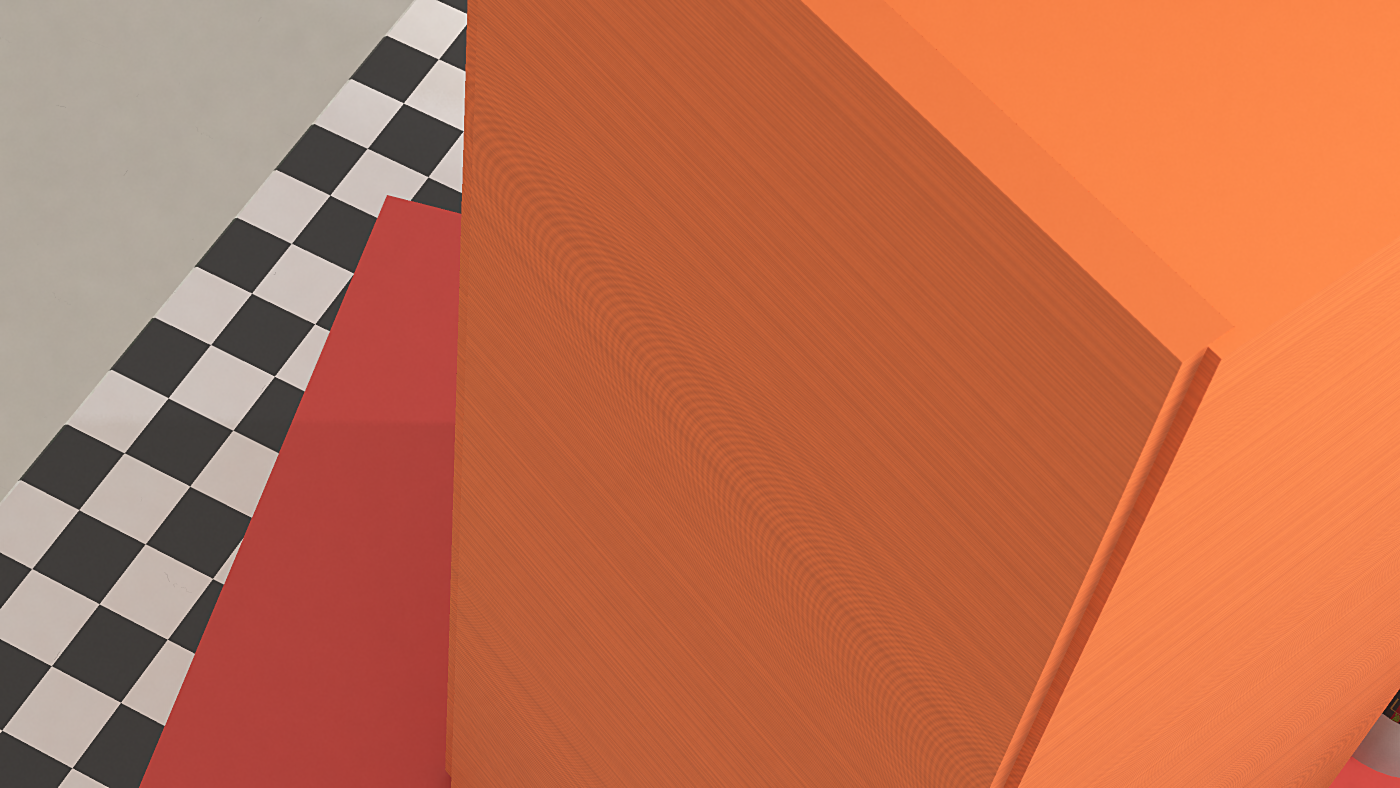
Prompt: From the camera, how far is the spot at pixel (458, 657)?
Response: Estimated at 0.878 m.

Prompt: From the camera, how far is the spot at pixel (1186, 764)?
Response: Estimated at 0.732 m.

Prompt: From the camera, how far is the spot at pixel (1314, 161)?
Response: Estimated at 0.476 m.

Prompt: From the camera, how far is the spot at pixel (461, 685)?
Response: Estimated at 0.891 m.

